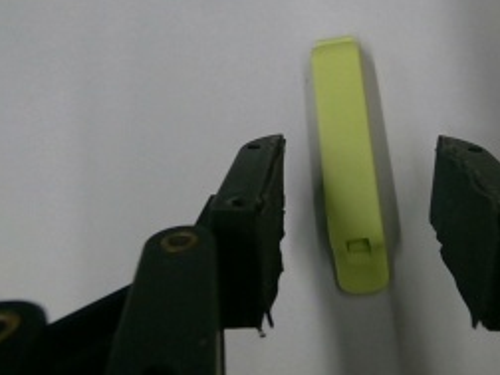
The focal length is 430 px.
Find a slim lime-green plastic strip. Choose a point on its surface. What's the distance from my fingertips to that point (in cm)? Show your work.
Where the fingertips would meet: at (350, 162), depth ≈ 11.2 cm
Slim lime-green plastic strip: at (348, 167), depth ≈ 11.0 cm
Forward = object depth - fingertip depth = 11.0 - 11.2 = -0.2 cm
Right of the fingertips ≈ -0.1 cm
Down from the fingertips ≈ 0.1 cm
Straight-line distance = sqrt(forward^2 + right^2 + down^2) = sqrt((-0.2)^2 + (-0.1)^2 + 0.1^2) = 0.2 cm
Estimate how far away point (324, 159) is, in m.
0.111
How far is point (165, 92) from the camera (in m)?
0.133
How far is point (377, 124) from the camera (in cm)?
12.2
